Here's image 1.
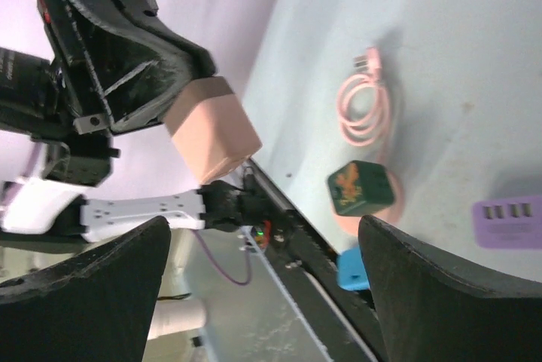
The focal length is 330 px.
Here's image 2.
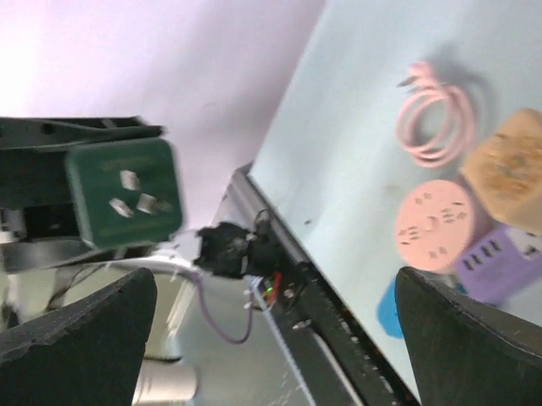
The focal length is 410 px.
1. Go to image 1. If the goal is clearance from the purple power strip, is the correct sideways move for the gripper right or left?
left
